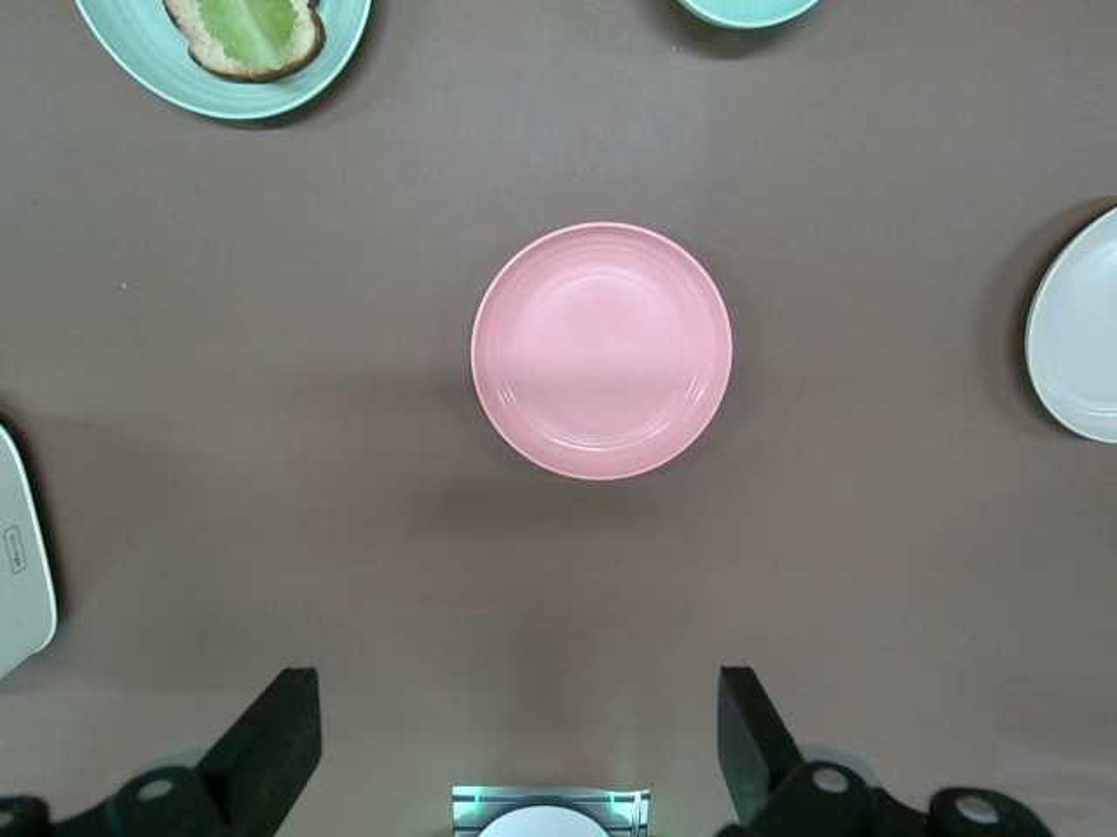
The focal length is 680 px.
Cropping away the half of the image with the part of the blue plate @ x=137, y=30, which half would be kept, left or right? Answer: right
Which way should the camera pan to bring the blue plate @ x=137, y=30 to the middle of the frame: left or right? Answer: left
